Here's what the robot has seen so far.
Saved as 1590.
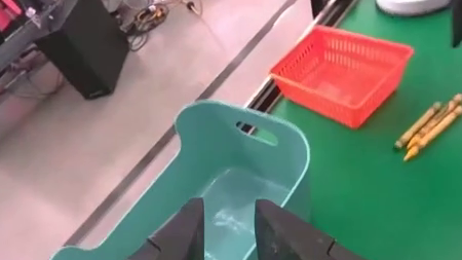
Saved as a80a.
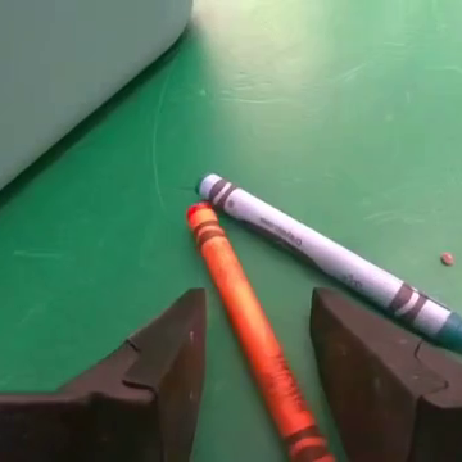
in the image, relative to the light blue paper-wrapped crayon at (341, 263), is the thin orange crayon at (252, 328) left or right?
Left.

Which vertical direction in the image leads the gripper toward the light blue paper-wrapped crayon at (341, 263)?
Up.

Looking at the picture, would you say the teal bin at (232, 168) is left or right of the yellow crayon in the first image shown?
Left.

